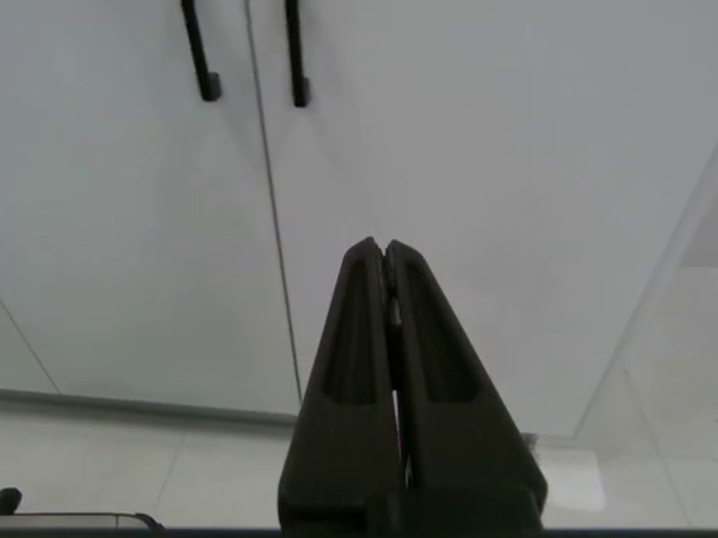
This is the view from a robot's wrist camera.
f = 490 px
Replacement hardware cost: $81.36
[request] Which of the spot at <138, 123> and the spot at <241, 375> is the camera farther from?
[reply] spot at <241, 375>
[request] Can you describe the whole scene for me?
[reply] A pale cabinet with closed doors and two black handles fills most of the view. In front of it, the dark fingers of a gripper rise from the bottom edge, pressed together. A light, shiny floor shows below the cabinet and off to the right.
[request] In this photo, does the spot at <700, 166> lie less than 610 mm from the point the shot was taken from?
[reply] Yes.
[request] Camera-to-double cabinet doors at <247, 165> range (millimetres)? No need to be exact. Number only.
[reply] 461
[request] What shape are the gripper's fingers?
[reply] They are long and tapered, narrowing toward the tips.
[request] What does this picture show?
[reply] A closed black gripper points toward a pale cabinet with black handles, standing on a light floor.
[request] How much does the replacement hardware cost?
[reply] $81.36
